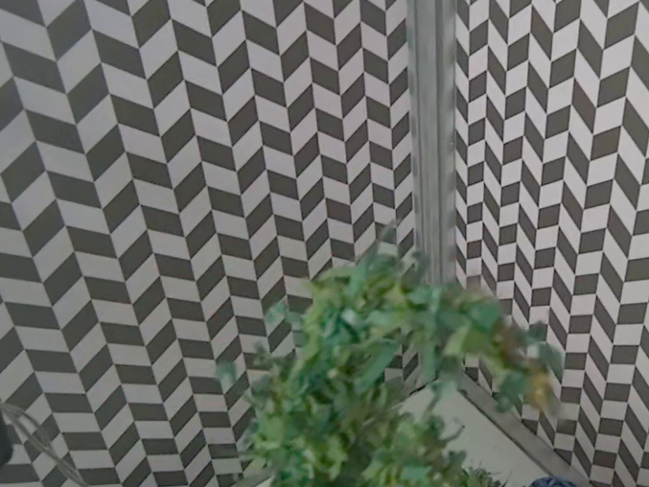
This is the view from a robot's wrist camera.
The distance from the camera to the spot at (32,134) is 46.4 cm.
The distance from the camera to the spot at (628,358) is 49.5 cm.
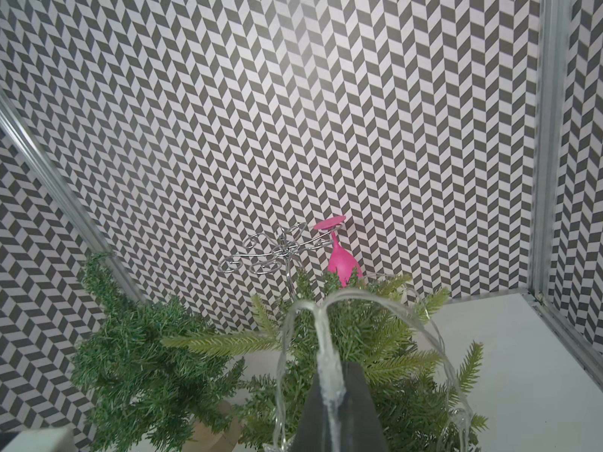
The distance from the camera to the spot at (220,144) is 60.0 cm.
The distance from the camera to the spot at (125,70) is 56.2 cm.
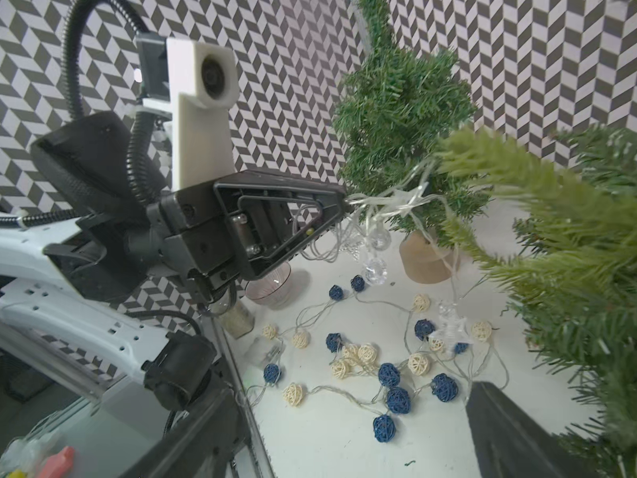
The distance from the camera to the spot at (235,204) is 17.2 cm.
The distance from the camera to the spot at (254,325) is 56.4 cm.
